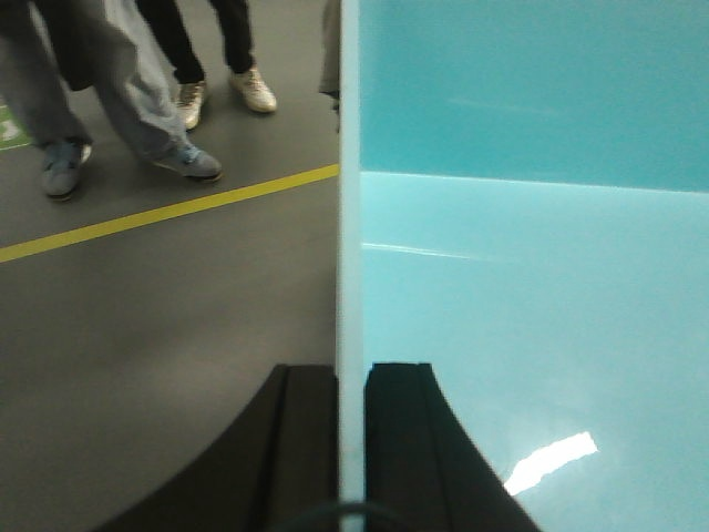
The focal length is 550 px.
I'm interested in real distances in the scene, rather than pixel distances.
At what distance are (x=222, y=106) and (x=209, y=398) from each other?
54.53 inches

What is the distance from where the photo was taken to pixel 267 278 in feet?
5.19

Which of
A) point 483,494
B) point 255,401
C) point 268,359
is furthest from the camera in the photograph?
point 268,359

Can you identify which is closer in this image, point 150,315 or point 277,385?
point 277,385

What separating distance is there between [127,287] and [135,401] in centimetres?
37.0

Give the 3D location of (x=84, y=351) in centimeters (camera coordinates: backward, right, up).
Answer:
(-137.9, -63.1, -27.3)

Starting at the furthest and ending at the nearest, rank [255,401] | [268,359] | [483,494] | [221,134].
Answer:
[221,134]
[268,359]
[255,401]
[483,494]

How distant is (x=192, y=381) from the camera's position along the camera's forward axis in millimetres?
1323

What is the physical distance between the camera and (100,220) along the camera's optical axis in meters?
1.73

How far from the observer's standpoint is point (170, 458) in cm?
117.9

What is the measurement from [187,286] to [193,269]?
0.07 meters

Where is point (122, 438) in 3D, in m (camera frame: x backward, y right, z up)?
(-1.217, -0.474, -0.430)

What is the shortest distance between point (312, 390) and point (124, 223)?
1755 mm

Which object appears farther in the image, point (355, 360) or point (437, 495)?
point (355, 360)

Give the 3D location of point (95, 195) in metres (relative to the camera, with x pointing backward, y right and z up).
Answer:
(-1.807, -0.792, 0.150)

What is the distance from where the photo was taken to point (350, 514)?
0.08m

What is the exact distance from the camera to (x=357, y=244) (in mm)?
142

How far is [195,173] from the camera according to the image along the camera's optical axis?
182.5cm

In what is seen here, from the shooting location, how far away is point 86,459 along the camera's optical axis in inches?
46.39

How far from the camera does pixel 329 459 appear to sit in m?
0.09

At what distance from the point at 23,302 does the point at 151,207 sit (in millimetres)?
461

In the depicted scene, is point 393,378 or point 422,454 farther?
point 393,378

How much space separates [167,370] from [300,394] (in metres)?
1.34
